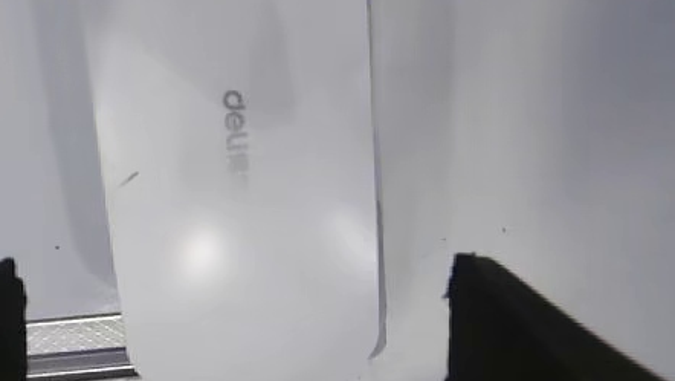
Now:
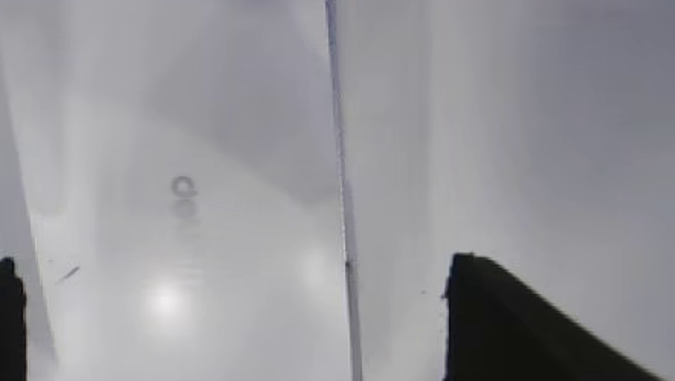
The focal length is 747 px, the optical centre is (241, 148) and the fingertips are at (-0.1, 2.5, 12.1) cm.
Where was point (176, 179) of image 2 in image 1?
[227, 93]
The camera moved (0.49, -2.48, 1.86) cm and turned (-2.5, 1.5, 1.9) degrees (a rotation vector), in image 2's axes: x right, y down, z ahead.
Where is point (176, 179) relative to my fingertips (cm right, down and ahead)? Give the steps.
Same point in image 1: (227, 93)
Lens distortion: small
Corrected for the turn = (227, 93) rotated by (2.5, -1.5, -1.9) degrees = (205, 61)
Disparity in y = 61 - 179 = -118 px
Pixels from centre = 61 - 148 = -87 px
Depth = (focal length * move down - pixels from centre * move ahead) / disparity = (747 * (-2.48) - (-87) * 1.86) / (-118) = (-1852.56 - (-161.82)) / (-118) = -1690.74 / (-118) = 14.3 cm
Right of the camera = (x - centre x) * depth / focal length = (176 - 241) * 14.3 / 747 = -1.2 cm
Down from the camera = (y - centre y) * depth / focal length = (179 - 148) * 14.3 / 747 = 0.6 cm
Offset = (right, down, depth) - fingertips = (-1.2, 0.6, 14.3) - (-0.1, 2.5, 12.1) = (-1.1, -1.9, 2.2) cm
Between the fingers? no
